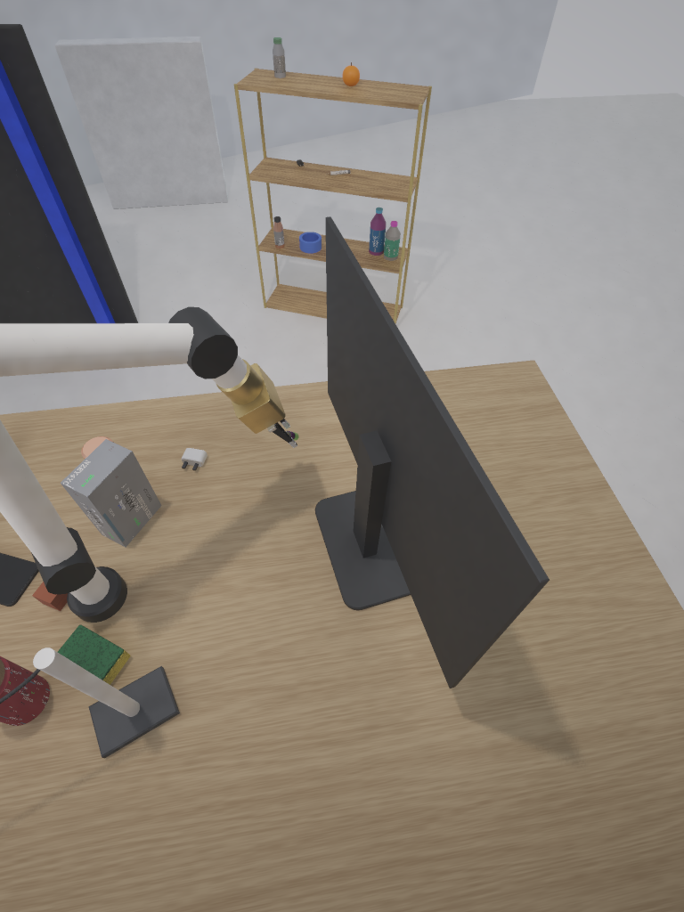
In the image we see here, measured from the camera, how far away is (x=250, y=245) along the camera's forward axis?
2847mm

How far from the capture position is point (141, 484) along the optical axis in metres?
0.82

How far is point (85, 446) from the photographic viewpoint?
2.677 ft

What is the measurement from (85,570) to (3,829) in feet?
1.08

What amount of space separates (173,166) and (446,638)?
130.11 inches

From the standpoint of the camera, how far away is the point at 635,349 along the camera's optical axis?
7.608 ft

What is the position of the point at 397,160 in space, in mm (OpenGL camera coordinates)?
(416, 2206, -3598)

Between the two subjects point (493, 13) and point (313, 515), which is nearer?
point (313, 515)

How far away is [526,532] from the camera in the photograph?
0.88 meters

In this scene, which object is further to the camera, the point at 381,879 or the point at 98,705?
the point at 98,705

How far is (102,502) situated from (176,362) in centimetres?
31.0

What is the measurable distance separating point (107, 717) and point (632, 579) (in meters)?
0.86

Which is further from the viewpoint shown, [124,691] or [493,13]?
[493,13]

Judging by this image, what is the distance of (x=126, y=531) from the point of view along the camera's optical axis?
83.5cm

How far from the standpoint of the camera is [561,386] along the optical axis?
2.16m

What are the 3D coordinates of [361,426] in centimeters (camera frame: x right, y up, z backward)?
(2.9, 4.6, -73.9)

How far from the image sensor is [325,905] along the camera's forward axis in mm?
572
